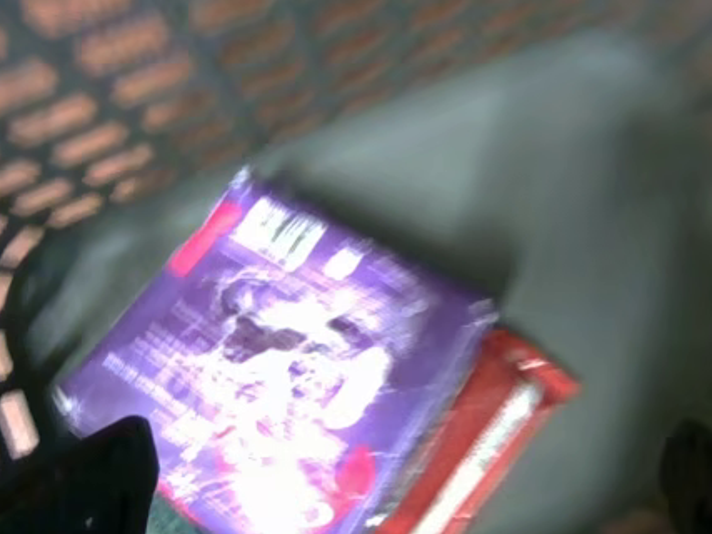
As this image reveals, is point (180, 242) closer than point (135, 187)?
No

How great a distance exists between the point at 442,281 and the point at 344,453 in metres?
0.079

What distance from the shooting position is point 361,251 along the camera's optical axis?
8.77 inches

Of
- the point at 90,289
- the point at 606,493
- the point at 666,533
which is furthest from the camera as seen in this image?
the point at 90,289

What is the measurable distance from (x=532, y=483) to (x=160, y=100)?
0.239m

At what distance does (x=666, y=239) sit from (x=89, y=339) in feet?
0.983

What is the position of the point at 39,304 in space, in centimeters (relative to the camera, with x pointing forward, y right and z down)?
(28.0, -15.4, 1.8)

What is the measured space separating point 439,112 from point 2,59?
0.189 m

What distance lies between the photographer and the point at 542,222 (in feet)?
0.904

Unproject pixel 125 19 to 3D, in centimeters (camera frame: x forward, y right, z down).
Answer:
(16.2, -6.6, -7.2)

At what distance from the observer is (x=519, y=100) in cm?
28.0

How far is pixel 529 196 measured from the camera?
0.909ft

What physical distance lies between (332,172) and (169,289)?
0.349 ft

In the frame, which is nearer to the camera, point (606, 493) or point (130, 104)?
point (130, 104)

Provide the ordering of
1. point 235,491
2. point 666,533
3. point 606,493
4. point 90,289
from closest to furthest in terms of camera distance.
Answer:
point 235,491, point 666,533, point 606,493, point 90,289

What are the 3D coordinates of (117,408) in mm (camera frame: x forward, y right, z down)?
(199, -83, 49)

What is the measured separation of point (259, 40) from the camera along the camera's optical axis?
192mm

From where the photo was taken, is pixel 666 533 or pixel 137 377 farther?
pixel 666 533

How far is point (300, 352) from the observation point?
0.203 m

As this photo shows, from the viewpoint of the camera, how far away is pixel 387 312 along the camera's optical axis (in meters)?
0.212

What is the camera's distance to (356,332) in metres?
0.207

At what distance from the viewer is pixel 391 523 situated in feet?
0.721

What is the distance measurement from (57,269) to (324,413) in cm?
16.8
